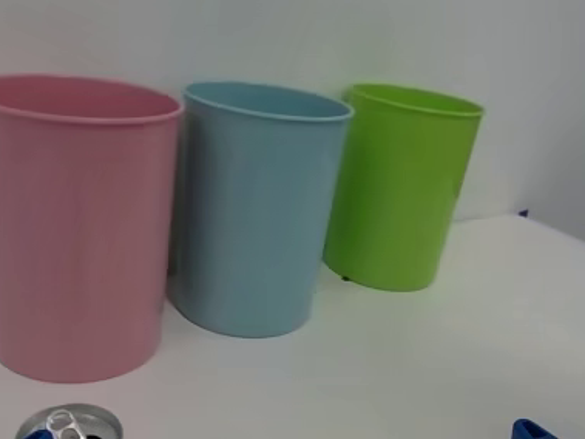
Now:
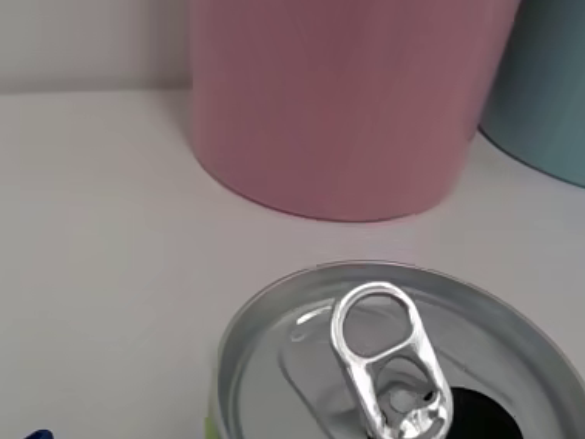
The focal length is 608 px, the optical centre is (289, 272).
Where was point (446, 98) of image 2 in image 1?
[134, 308]
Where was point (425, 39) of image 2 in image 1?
[113, 285]
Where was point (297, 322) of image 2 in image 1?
[39, 424]
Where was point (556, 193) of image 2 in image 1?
[218, 342]
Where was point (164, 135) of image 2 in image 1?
out of view
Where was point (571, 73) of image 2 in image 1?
[211, 278]
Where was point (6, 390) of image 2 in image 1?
out of view
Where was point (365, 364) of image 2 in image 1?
[57, 431]
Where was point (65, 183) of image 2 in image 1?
out of view
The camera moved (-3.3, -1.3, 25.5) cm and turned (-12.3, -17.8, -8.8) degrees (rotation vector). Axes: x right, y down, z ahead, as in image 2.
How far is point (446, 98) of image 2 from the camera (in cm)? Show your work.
Match in image 1: (134, 308)
Lens distortion: small
With the camera's turn undone = (134, 308) rotated by (12.3, 17.8, 8.8) degrees = (332, 168)
Shift in x = 332 - 446 = -114 px
Pixels from centre = 332 - 289 = 43 px
Depth = (focal length * move right - pixels from centre * move ahead) / shift = (608 * (-3.3) - 43 * 25.5) / (-114) = (-2006.4 - 1096.5) / (-114) = -3102.9 / (-114) = 27.2 cm
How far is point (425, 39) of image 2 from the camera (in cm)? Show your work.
Match in image 1: (113, 285)
Lens distortion: small
With the camera's turn undone = (113, 285) rotated by (12.3, 17.8, 8.8) degrees = (315, 142)
Shift in x = 315 - 425 = -110 px
Pixels from centre = 315 - 289 = 26 px
Depth = (focal length * move right - pixels from centre * move ahead) / shift = (608 * (-3.3) - 26 * 25.5) / (-110) = (-2006.4 - 663) / (-110) = -2669.4 / (-110) = 24.3 cm
